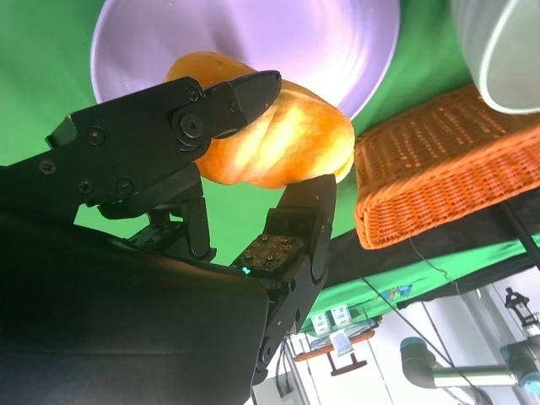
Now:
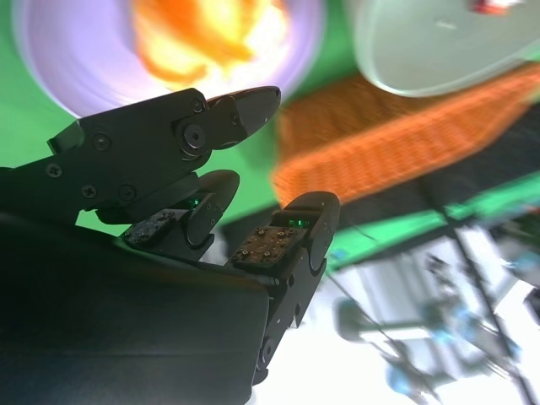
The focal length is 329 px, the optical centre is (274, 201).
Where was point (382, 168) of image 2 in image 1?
[464, 195]
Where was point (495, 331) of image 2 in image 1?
out of view
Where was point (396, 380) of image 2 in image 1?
out of view
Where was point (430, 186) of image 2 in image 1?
[511, 213]
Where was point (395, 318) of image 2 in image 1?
[470, 361]
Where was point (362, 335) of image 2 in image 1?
[433, 379]
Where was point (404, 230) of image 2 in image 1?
[481, 263]
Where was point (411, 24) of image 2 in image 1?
[510, 40]
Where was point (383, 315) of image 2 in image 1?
[456, 358]
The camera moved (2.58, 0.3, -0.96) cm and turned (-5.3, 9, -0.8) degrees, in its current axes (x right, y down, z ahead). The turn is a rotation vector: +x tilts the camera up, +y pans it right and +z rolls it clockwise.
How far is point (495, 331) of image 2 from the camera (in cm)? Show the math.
Match in image 1: out of view, so can't triangulate
Depth ~ 80.4 cm
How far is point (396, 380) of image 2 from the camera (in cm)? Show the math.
Match in image 1: out of view, so can't triangulate
Depth ~ 149.4 cm
